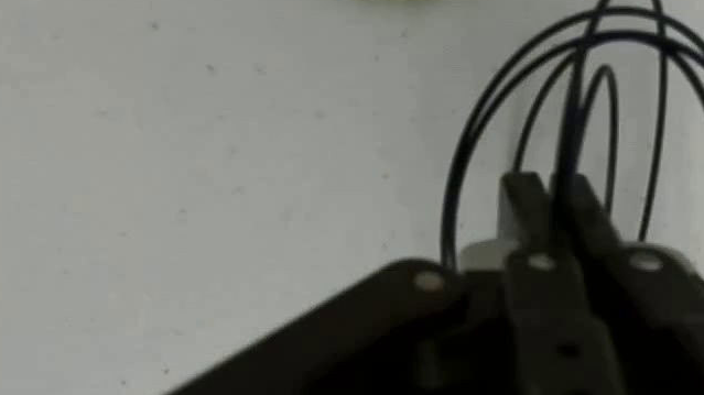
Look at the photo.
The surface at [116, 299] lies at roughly 8.0 inches from the camera.
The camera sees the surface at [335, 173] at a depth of 7.7 inches.
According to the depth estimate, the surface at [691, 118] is 7.8 inches from the camera.
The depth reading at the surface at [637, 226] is 8.2 inches.
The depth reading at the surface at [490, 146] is 7.8 inches.
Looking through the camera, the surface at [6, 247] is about 7.7 inches away.
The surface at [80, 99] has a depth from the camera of 7.3 inches.
